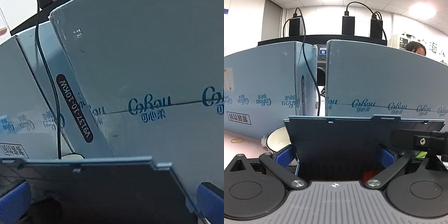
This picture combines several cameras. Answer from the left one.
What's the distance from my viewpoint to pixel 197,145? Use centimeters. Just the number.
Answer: 27.3
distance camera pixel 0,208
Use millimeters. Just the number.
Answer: 97
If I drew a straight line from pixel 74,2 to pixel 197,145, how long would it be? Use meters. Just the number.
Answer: 0.208
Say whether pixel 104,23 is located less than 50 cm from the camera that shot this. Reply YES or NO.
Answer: YES
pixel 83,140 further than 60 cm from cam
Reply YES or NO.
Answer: NO
